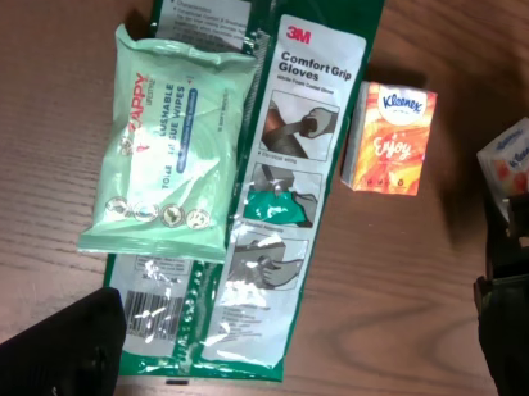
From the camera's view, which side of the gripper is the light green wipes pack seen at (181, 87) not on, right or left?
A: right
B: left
A
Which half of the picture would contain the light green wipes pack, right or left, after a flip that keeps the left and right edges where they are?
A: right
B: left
B
